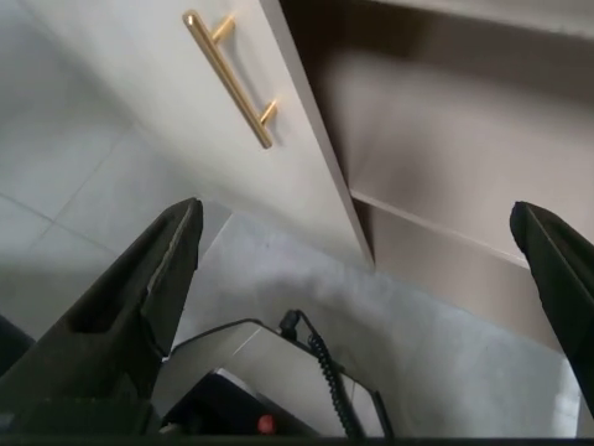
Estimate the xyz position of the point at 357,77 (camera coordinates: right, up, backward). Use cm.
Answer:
(8.9, 21.2, -58.8)

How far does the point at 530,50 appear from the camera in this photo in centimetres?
52.8

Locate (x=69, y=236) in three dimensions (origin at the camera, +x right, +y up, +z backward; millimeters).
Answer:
(-384, -22, -727)

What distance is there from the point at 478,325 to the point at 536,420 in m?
0.188

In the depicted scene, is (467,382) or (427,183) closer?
(427,183)

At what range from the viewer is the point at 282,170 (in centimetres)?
51.8

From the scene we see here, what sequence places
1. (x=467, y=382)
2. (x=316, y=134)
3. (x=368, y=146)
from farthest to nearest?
1. (x=467, y=382)
2. (x=368, y=146)
3. (x=316, y=134)

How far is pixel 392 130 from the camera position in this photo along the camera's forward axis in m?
0.548

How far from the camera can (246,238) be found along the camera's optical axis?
102.6cm

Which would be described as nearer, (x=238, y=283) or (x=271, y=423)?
(x=271, y=423)

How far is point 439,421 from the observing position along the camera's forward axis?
0.743m

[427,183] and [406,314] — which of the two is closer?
[427,183]

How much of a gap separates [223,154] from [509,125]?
1.265 ft

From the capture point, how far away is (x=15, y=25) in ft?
1.729

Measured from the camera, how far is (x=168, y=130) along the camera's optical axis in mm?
627

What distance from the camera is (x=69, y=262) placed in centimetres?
75.2

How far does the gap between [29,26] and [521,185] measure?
642 millimetres

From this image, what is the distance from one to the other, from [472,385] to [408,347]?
135 millimetres

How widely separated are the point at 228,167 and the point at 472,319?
558mm

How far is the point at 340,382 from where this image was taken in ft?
2.097

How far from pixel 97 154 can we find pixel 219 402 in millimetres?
445

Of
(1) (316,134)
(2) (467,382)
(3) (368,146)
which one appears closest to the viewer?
(1) (316,134)

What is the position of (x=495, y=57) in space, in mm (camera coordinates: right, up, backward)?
(276, 229, -540)
